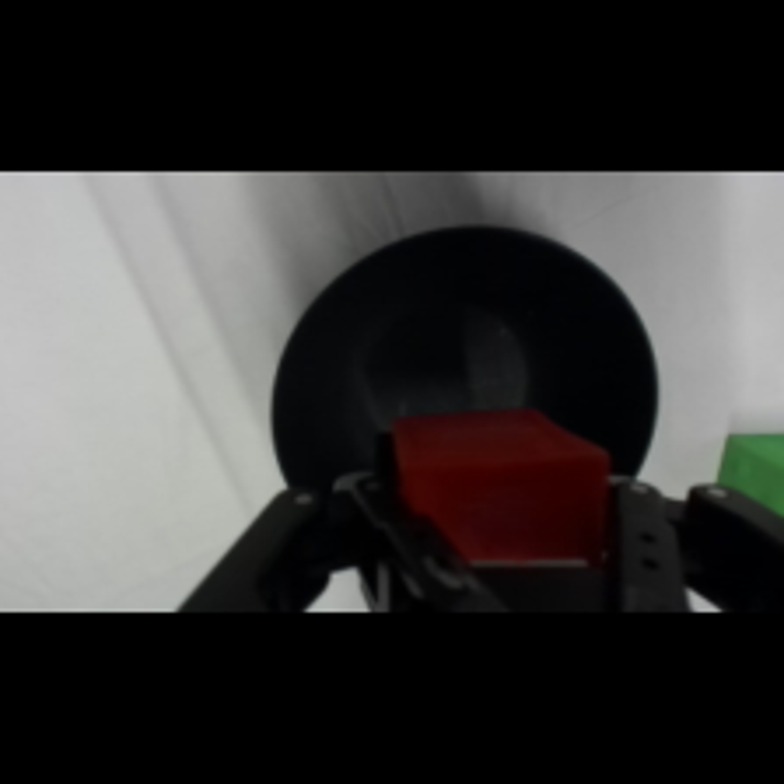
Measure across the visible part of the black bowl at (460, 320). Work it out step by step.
Actual span ≈ 16.0 cm
Edges: (281, 363), (648, 347)
Apparent span = √((648 - 281)² + (363 - 347)²) = 367 px
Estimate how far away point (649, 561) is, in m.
0.082
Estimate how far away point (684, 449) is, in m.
0.264
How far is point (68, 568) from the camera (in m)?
0.302
